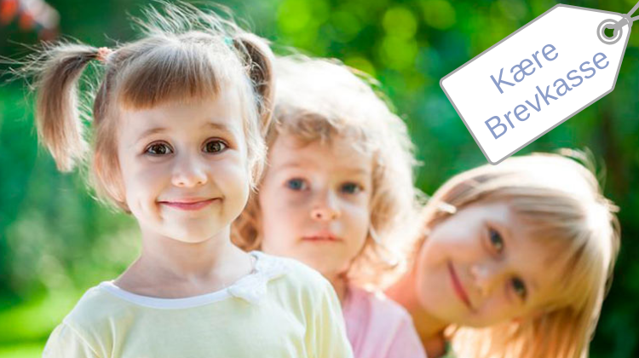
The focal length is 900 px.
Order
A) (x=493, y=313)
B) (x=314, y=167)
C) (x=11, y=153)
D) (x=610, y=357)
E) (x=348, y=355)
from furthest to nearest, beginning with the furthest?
(x=11, y=153), (x=610, y=357), (x=493, y=313), (x=314, y=167), (x=348, y=355)

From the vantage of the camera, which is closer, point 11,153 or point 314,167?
point 314,167

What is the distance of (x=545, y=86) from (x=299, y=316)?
2.28 ft

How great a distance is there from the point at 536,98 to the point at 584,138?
3121mm

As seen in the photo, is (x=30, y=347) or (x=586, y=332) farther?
(x=30, y=347)

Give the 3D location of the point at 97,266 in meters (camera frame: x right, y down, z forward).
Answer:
(-1.39, 0.55, 5.64)

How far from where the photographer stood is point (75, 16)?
779 cm

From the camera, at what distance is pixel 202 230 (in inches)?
59.2

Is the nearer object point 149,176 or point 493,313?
point 149,176

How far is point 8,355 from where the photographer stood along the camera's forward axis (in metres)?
4.57

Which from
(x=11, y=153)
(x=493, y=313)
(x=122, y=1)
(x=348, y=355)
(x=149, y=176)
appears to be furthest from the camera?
(x=122, y=1)

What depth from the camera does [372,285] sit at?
8.35 feet

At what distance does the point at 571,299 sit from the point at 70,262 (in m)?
3.74

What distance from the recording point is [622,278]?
4.41m

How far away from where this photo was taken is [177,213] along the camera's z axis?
1481mm

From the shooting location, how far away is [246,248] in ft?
7.77

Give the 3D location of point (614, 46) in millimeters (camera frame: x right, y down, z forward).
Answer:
(602, -270, 1830)

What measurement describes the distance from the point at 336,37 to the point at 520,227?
3145 millimetres

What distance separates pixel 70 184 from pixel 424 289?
3.32 m

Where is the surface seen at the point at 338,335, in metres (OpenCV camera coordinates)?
(0.04, 0.30, 1.73)

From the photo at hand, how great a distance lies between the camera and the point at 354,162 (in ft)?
7.30

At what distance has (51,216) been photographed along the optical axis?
5500 mm

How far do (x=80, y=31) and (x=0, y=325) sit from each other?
341cm
